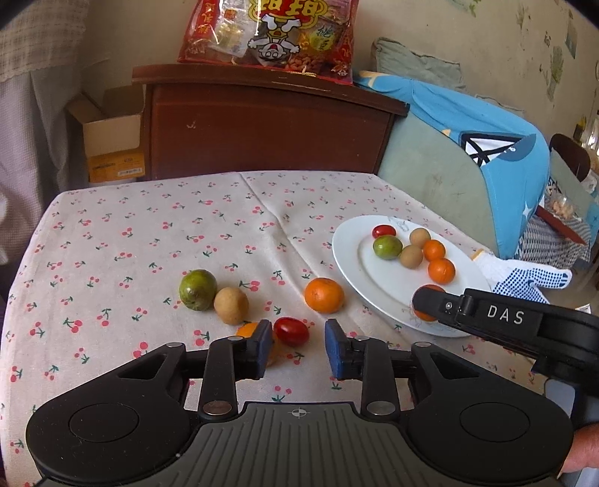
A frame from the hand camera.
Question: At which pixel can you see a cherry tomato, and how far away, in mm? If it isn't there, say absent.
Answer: (291,331), 191 mm

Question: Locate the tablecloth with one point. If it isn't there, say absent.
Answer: (112,232)

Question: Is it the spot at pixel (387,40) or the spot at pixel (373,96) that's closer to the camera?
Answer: The spot at pixel (373,96)

